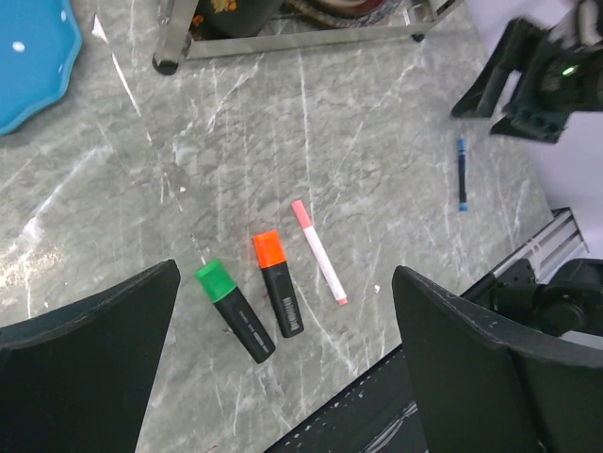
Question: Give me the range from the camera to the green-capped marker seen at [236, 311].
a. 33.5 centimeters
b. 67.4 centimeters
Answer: a

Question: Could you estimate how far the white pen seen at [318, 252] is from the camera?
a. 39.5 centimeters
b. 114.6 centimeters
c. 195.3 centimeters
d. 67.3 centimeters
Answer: a

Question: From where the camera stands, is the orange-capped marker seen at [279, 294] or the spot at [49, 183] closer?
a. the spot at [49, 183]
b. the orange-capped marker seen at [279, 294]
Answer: a

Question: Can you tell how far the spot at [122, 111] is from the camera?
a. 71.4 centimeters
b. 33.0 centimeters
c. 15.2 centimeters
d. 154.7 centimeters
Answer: b

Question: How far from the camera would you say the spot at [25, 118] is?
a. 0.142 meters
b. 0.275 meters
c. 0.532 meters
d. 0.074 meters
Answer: b

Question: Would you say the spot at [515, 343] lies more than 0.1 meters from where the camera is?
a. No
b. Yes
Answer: a

